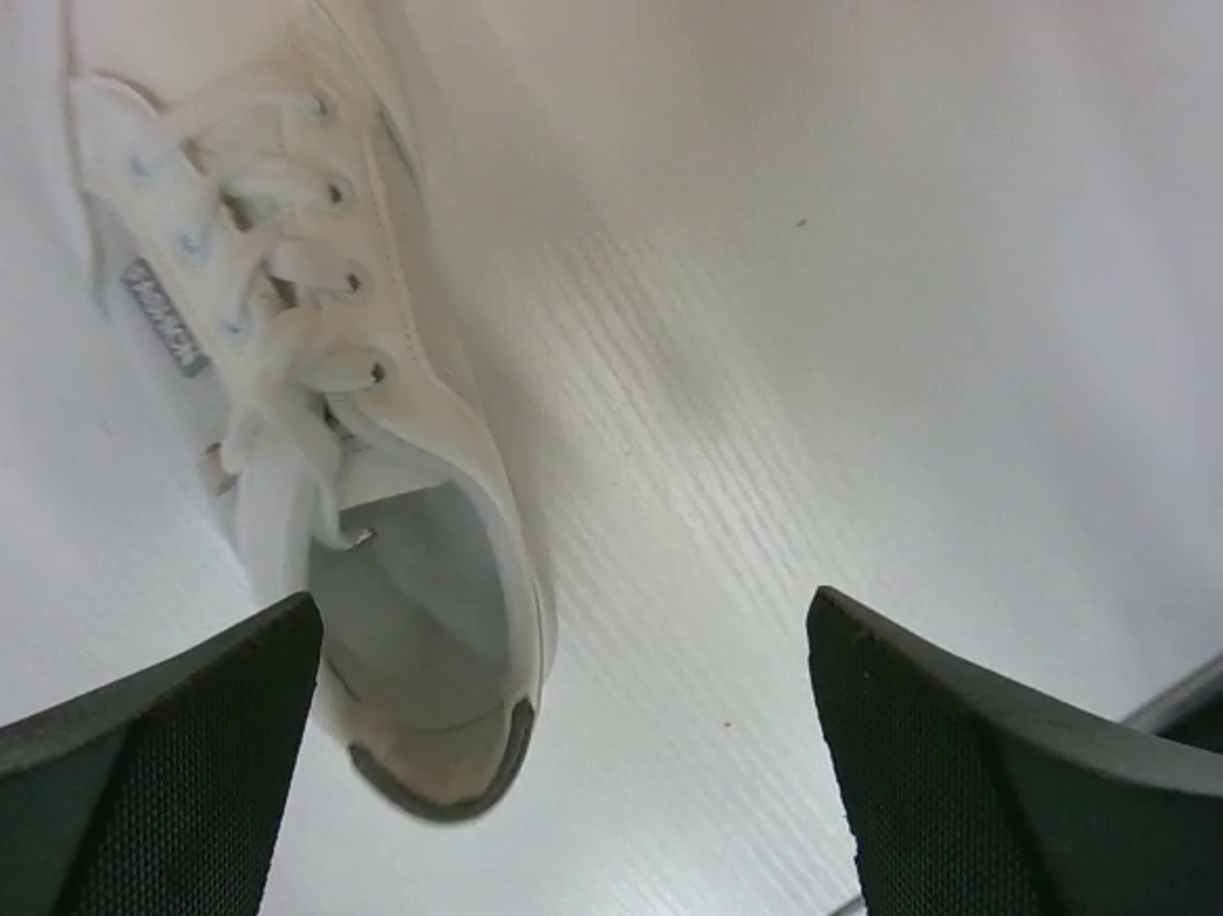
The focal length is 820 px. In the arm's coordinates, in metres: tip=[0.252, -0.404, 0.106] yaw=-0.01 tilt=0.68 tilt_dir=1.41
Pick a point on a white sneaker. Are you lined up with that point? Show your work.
White sneaker: pixel (241, 130)
Going straight down, the gripper lands at: (537, 552)
Gap right in the image ≈ -0.059 m
Gap up in the image ≈ 0.089 m
Image right, in the arm's axes = (cos(yaw), sin(yaw)) = (cos(-0.01), sin(-0.01)) = (1.000, -0.010)
Image up, in the arm's axes = (-sin(yaw), cos(yaw)) = (0.010, 1.000)
Move = gap right × image right + gap up × image up = -0.059 × (1.000, -0.010) + 0.089 × (0.010, 1.000) = (-0.058, 0.090) m
New position = tip + move = (0.252, -0.404) + (-0.058, 0.090) = (0.194, -0.314) m
Distance to move = √((-0.058)² + 0.090²) = 0.107 m
Lined up (within 0.02 m)? 0.107 ≥ 0.02, so no
